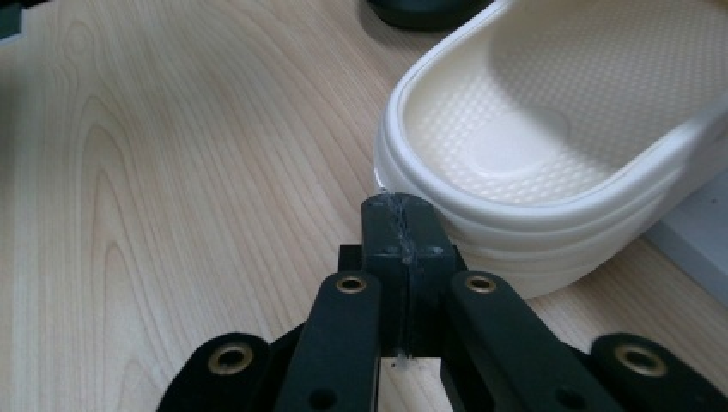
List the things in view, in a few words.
cream shoe, black gripper, wood-grain surface, dark object at top, pale object at right
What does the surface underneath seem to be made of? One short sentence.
It seems to be made of wood or a wood-look laminate.
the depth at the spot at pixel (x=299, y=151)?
19.1cm
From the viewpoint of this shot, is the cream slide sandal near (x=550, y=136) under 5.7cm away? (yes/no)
No
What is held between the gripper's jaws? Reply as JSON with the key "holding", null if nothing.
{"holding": null}
